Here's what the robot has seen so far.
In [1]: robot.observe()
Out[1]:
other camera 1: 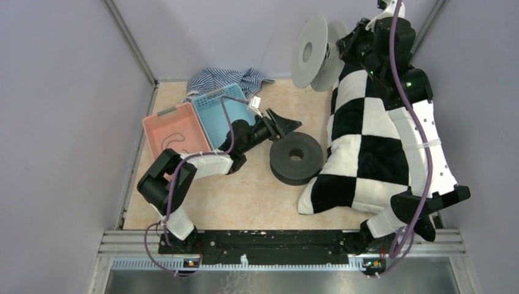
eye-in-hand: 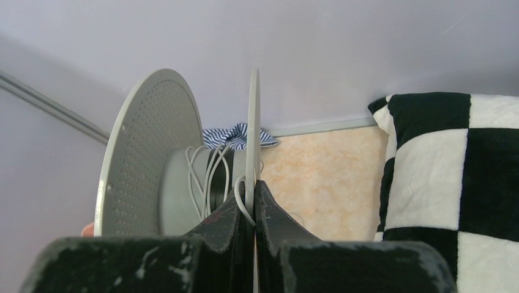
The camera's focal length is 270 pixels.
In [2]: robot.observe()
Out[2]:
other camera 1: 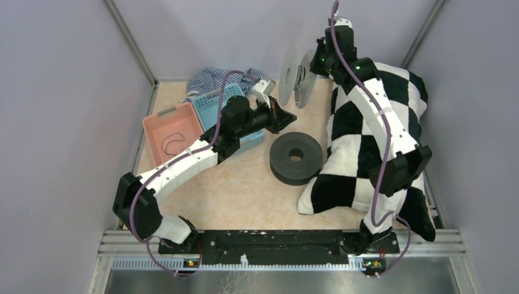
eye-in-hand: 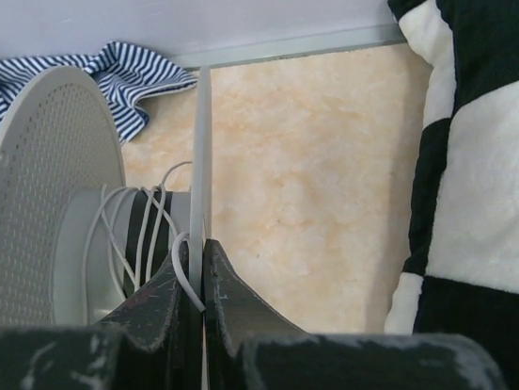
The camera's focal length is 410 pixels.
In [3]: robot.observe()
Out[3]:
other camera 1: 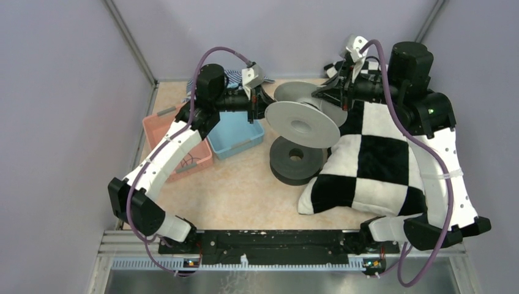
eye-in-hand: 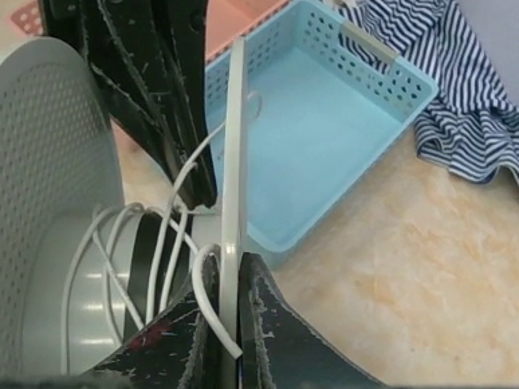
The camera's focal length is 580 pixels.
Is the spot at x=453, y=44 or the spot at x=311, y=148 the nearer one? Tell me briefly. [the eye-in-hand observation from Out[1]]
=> The spot at x=453, y=44 is nearer.
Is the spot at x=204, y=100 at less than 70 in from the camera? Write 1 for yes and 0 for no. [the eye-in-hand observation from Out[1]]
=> 1
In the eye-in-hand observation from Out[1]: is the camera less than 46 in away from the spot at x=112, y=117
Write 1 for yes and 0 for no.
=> 1
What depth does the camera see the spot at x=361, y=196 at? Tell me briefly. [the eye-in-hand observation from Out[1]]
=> Maybe 22.6 in.
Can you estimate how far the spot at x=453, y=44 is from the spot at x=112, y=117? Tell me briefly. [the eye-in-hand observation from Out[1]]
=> I'd say 34.5 in.
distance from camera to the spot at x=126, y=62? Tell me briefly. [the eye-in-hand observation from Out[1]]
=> It's roughly 23.4 in from the lens.
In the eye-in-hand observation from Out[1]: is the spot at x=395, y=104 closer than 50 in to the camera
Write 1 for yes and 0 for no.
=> 1
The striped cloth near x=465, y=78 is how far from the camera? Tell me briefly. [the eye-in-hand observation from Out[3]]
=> 30.1 in.
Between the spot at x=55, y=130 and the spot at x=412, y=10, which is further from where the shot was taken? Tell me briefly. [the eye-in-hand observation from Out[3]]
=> The spot at x=412, y=10 lies farther out.
